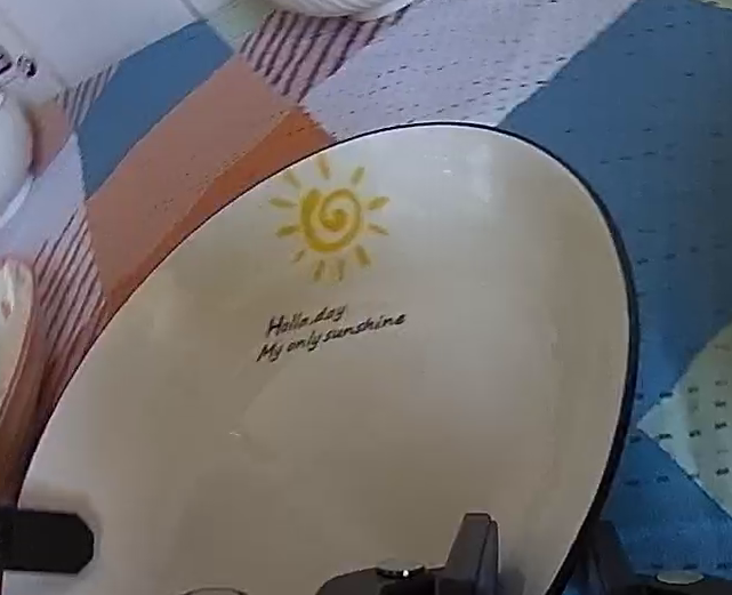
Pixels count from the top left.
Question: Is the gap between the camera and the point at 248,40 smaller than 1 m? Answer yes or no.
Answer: yes

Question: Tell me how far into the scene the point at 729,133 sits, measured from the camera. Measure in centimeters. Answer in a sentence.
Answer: The camera sees the point at 729,133 at a depth of 22.1 cm.

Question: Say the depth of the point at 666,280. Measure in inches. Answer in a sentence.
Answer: The camera sees the point at 666,280 at a depth of 8.0 in.

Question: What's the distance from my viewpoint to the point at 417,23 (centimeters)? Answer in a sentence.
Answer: The camera sees the point at 417,23 at a depth of 37.3 cm.

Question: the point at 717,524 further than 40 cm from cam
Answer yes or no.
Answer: no

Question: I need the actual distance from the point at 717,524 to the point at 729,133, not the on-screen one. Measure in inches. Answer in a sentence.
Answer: Measured point to point, the point at 717,524 and the point at 729,133 are 4.6 in apart.

